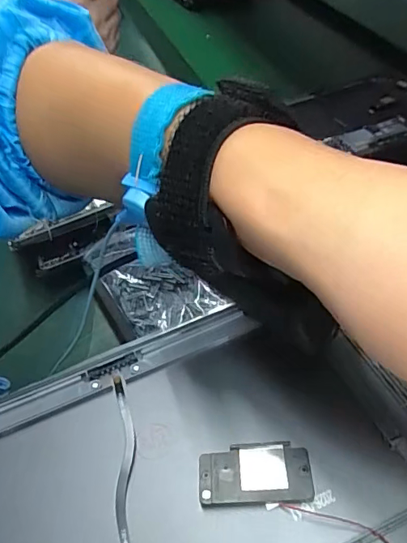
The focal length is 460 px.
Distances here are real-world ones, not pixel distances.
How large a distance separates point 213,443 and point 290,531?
40 mm

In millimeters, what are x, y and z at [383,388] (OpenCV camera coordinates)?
(70, 46, 181)

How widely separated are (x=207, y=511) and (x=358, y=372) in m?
0.079

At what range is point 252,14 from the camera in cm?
87.9

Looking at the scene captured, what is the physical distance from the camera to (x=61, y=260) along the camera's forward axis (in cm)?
46.0

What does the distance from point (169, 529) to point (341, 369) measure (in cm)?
9.0

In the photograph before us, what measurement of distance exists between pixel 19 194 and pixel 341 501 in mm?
201

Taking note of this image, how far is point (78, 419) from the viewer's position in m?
0.192

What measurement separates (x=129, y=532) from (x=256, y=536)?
0.044 meters

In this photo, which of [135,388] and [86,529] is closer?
[86,529]

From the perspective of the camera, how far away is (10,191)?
235 mm

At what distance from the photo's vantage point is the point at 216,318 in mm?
213

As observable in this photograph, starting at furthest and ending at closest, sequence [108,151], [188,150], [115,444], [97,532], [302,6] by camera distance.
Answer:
[302,6] > [108,151] > [115,444] > [97,532] > [188,150]

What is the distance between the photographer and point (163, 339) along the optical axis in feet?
0.685

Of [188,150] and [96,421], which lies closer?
[188,150]

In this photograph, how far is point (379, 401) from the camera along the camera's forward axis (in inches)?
7.07

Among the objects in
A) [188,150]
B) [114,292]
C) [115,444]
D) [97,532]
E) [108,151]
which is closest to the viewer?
[188,150]

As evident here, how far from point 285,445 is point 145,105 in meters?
0.132

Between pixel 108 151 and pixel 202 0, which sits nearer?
pixel 108 151

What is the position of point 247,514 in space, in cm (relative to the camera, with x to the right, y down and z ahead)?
(1.5, 8.5, 16.1)

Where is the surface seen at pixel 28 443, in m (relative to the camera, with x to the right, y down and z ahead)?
(-0.072, 0.070, 0.187)

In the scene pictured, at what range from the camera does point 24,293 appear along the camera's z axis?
0.477m

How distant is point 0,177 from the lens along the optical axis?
227 mm
